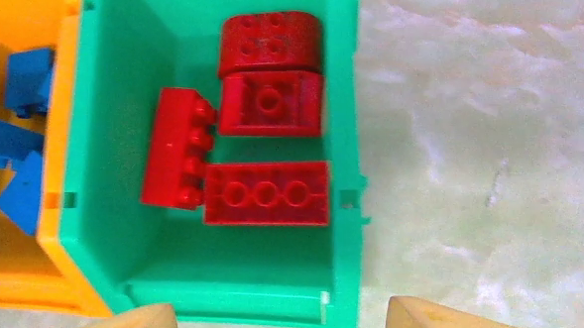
Which is positioned farther from the gripper's fingertips, the blue lego @ (x=18, y=201) or the small red studded plastic brick @ (x=283, y=40)?
A: the blue lego
B: the small red studded plastic brick
A
Is it the red lego @ (x=181, y=144) or the orange bin @ (x=18, y=2) that is farther from the gripper's fingertips?
A: the red lego
B: the orange bin
B
